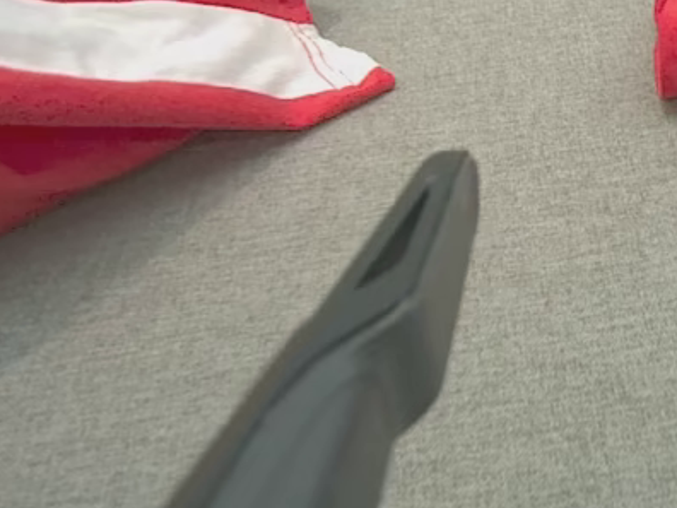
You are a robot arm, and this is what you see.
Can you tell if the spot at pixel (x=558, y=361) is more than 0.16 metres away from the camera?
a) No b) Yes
b)
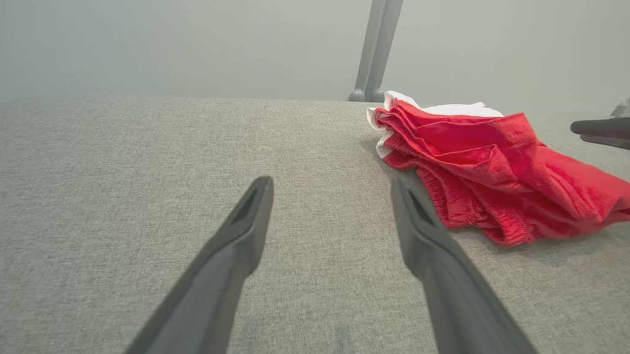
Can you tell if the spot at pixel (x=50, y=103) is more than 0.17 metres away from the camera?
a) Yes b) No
a)
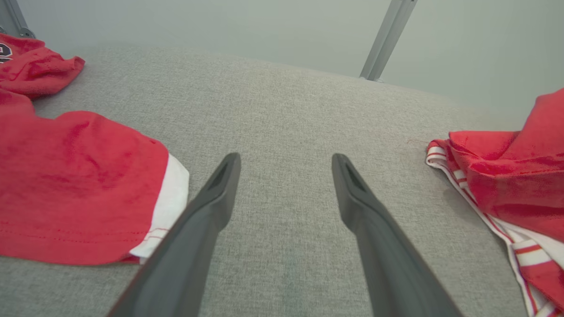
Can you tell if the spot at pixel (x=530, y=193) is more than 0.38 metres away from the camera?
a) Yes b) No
b)
